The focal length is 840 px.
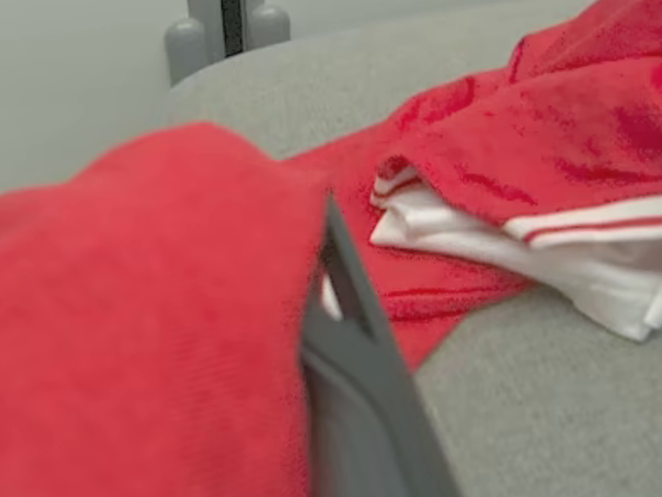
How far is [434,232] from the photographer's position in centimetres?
31.0

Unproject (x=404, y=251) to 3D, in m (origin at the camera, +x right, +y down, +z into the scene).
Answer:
(0.027, 0.000, 0.321)

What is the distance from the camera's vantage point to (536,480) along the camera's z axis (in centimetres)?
26.3

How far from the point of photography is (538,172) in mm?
298

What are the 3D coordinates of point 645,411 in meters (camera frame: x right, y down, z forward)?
(0.100, 0.051, 0.277)

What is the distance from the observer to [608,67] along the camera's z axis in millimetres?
291

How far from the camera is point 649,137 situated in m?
0.276

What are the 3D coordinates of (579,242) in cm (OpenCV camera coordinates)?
(8.3, -0.3, 28.6)

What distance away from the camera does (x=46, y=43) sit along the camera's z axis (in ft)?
2.322

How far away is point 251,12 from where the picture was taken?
0.754 metres

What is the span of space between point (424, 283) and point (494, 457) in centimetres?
6.5

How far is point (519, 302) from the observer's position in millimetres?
311

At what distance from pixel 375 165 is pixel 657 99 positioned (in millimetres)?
116

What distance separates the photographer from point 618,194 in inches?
11.08
